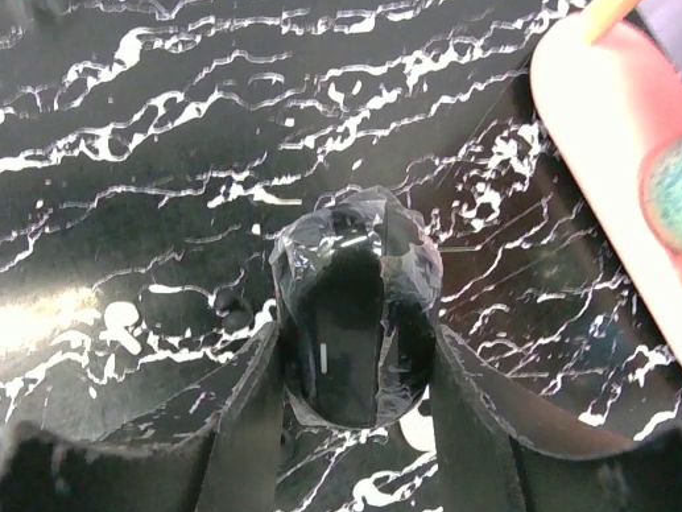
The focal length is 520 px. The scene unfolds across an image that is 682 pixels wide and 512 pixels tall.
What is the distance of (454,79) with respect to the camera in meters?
0.45

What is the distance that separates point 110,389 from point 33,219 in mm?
115

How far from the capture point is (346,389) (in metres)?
0.12

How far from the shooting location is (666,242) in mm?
412

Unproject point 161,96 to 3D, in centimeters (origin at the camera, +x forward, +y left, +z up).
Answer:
(37.0, 12.6, 11.2)

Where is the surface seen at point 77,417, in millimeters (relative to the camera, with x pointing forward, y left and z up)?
(296, 150, -92)

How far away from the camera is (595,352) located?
40.8 centimetres

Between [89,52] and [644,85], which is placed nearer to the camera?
[89,52]

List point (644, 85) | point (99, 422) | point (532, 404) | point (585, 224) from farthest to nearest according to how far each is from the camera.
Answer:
1. point (644, 85)
2. point (585, 224)
3. point (99, 422)
4. point (532, 404)

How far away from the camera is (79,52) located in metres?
0.36

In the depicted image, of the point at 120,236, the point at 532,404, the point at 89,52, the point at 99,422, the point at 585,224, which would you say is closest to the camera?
the point at 532,404

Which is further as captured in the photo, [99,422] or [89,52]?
[89,52]

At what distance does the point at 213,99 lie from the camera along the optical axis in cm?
38.1

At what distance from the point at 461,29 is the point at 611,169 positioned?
186 millimetres

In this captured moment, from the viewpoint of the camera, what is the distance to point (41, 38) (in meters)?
0.36

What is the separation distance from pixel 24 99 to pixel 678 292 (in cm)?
51.0

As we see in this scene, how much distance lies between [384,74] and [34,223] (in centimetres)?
28.2

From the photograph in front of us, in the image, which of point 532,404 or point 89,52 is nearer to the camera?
point 532,404

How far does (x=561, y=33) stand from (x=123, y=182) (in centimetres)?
39.8

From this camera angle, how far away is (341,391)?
12.5 centimetres

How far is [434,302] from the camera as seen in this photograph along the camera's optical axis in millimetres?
118

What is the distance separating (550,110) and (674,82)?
16.2cm

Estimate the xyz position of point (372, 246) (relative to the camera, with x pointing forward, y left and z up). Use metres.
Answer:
(0.109, -0.007, 0.002)
